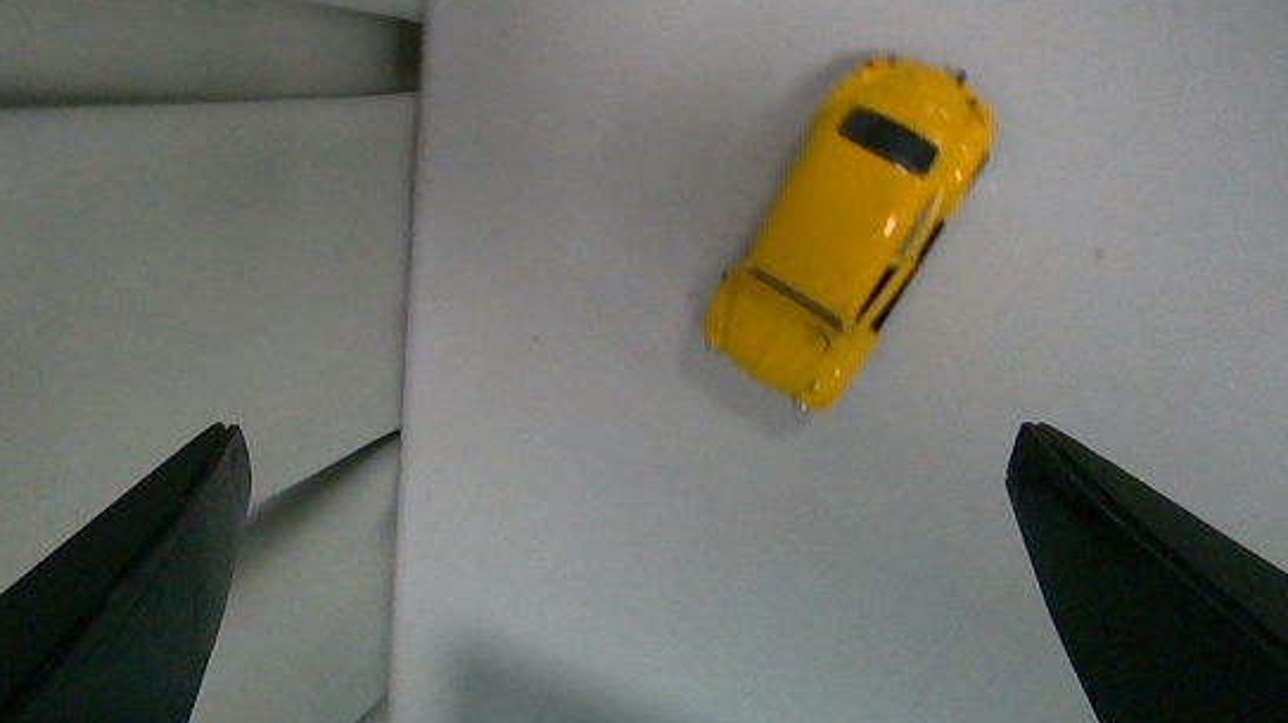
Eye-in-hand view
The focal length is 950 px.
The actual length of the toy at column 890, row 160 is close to 102 mm.
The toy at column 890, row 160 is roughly 42 mm across.
